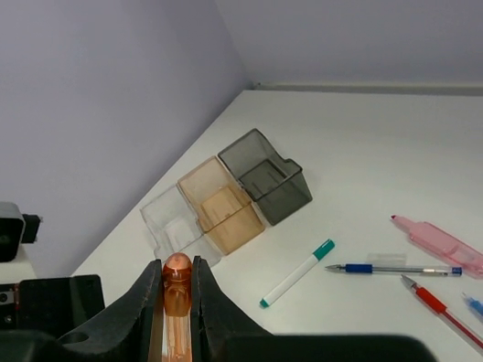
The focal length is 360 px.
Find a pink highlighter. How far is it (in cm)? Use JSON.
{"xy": [424, 235], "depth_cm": 39.9}
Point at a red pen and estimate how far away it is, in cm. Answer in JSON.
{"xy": [423, 292], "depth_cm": 36.3}
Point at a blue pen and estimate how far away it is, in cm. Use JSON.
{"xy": [368, 269], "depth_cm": 41.0}
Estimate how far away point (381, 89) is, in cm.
61.5
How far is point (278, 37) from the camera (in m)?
0.713
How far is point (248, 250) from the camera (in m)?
0.530
